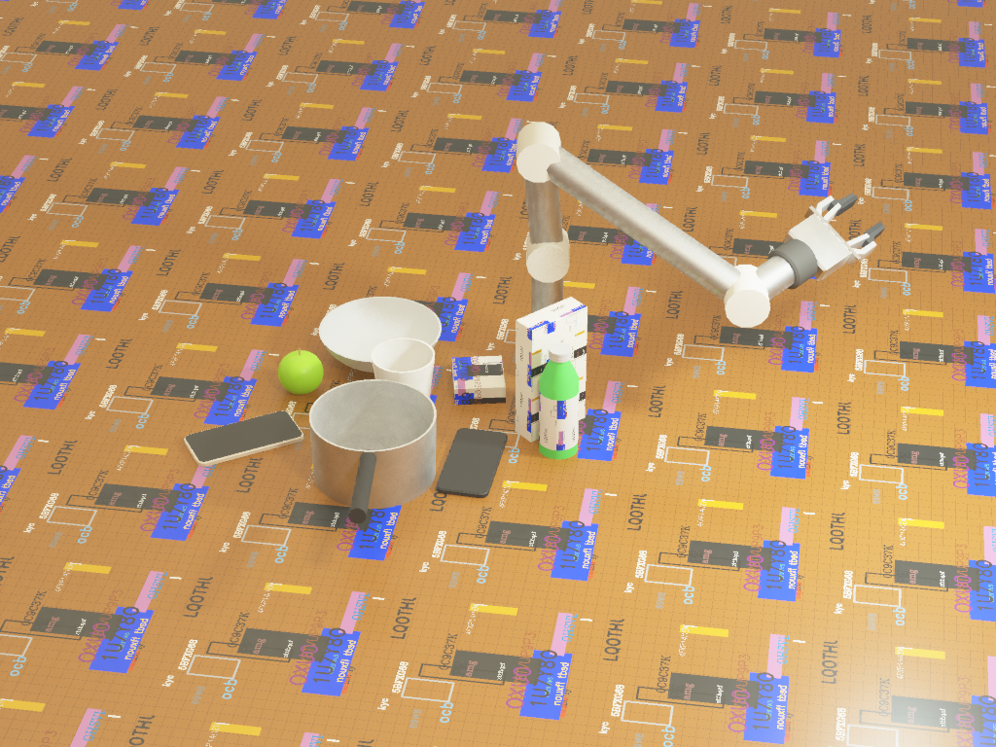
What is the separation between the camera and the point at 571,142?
12.763 feet

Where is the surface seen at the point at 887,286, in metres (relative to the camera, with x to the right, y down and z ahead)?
(0.597, -0.133, 3.498)

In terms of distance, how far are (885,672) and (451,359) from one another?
0.840 m

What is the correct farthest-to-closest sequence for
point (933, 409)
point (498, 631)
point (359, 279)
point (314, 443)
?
point (359, 279), point (933, 409), point (314, 443), point (498, 631)

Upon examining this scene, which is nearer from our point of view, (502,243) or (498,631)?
(498,631)

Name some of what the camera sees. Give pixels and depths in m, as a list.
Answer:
- box (478, 380): 3.230 m
- bowl (375, 326): 3.378 m

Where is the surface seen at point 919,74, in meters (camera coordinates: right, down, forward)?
(0.759, -0.538, 4.108)

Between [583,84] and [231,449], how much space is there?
1.248 m

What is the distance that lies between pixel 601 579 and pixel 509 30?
5.365 feet

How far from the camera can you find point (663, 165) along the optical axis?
3.821 m

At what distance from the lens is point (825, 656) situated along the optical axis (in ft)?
9.115

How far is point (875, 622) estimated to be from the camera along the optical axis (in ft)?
9.291

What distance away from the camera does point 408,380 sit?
10.222 feet

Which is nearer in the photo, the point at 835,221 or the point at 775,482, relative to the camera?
the point at 775,482

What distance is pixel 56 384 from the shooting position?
10.737ft

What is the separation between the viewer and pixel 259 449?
3.129 m

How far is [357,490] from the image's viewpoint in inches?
112.86

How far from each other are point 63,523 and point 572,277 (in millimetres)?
927
